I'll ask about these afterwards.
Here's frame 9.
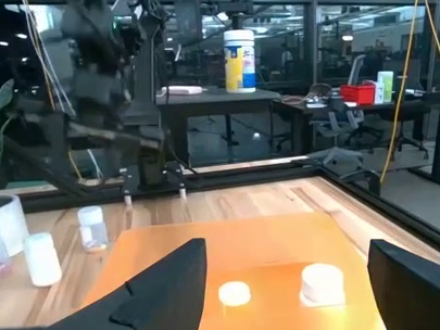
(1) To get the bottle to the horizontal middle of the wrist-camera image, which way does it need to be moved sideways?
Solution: Right
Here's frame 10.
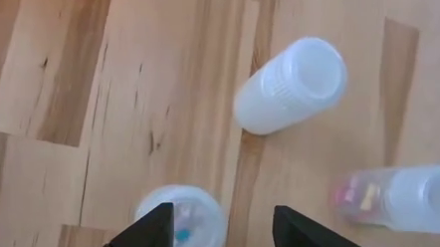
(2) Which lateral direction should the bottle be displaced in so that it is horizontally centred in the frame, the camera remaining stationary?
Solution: Left
